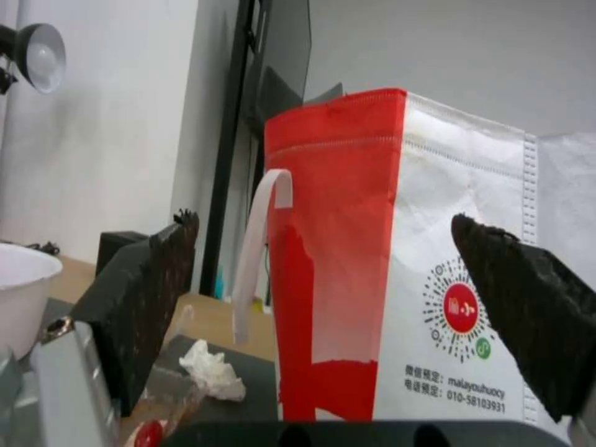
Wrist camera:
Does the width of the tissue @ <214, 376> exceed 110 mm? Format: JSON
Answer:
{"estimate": false}
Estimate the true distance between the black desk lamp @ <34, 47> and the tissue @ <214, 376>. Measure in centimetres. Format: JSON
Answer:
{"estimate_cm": 74.7}
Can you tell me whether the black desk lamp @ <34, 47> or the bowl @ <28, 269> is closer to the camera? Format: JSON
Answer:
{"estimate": "bowl"}
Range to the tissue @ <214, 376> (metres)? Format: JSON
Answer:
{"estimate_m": 0.444}
